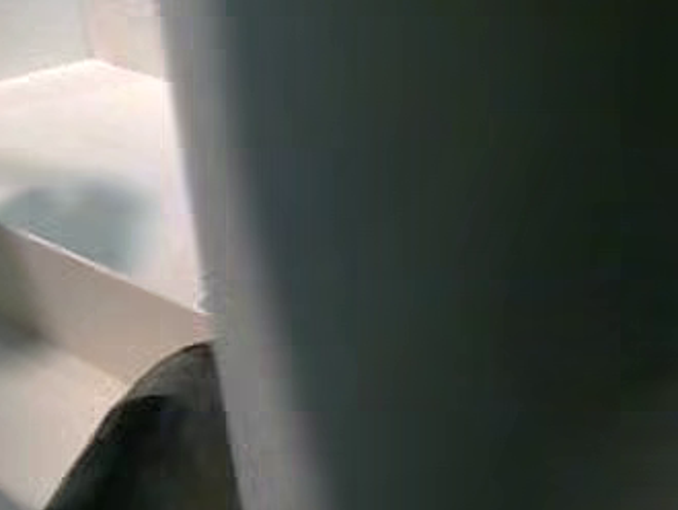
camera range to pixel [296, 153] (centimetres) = 8.6
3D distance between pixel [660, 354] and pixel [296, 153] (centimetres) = 4.0
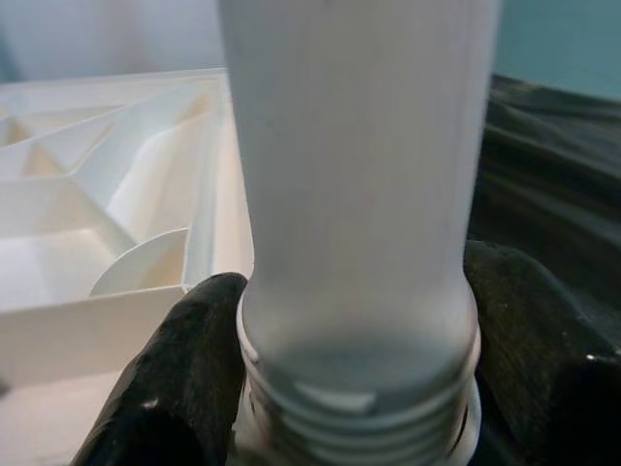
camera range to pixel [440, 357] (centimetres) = 6.3
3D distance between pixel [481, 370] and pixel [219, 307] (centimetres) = 4.7
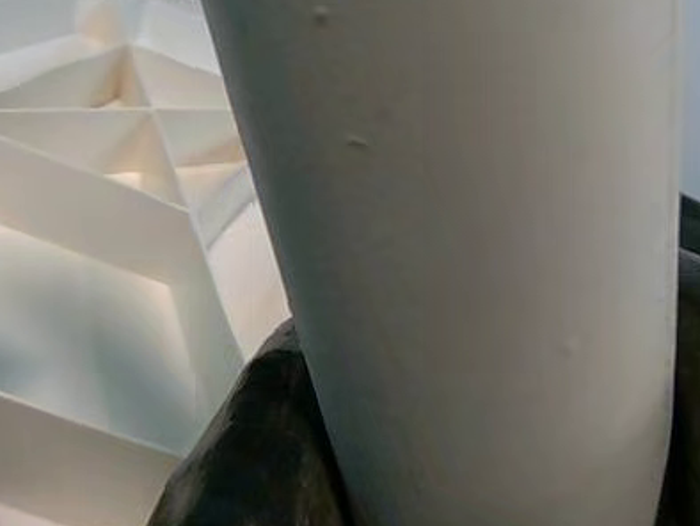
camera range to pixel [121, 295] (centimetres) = 26.2
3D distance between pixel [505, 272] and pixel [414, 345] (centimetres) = 0.9
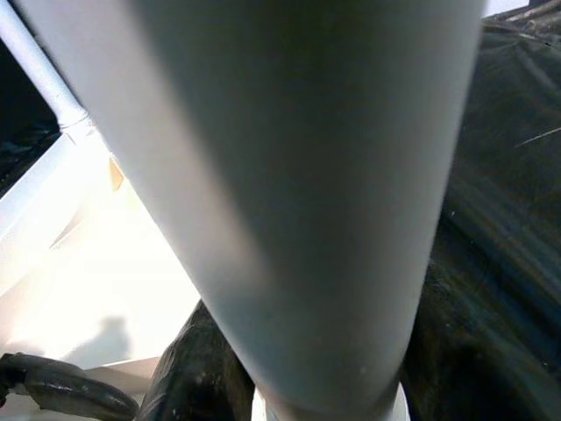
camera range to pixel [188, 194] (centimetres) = 5.0
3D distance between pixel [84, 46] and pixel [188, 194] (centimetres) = 2.2
